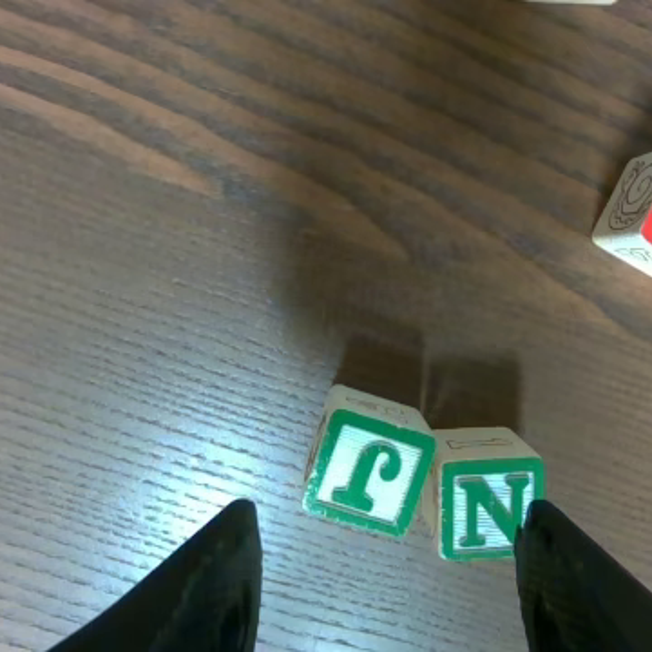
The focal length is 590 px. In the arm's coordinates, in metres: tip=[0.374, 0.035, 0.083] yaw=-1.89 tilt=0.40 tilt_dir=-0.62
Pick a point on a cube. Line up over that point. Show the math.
Cube: pixel (370, 460)
Where the gripper would land: (351, 437)
Error right in the image ≈ 0.004 m
Error up in the image ≈ -0.007 m
Image right, in the arm's axes = (cos(yaw), sin(yaw)) = (cos(-1.89), sin(-1.89)) = (-0.314, -0.949)
Image up, in the arm's axes = (-sin(yaw), cos(yaw)) = (0.949, -0.314)
Move = error right × image right + error up × image up = 0.004 × (-0.314, -0.949) + (-0.007) × (0.949, -0.314) = (-0.008, -0.002) m
Goal = tip + move = (0.374, 0.035) + (-0.008, -0.002) = (0.366, 0.033) m
Length of the move = √((-0.008)² + (-0.002)²) = 0.008 m
Lined up before the move (within 0.02 m)? 0.008 < 0.02, so yes
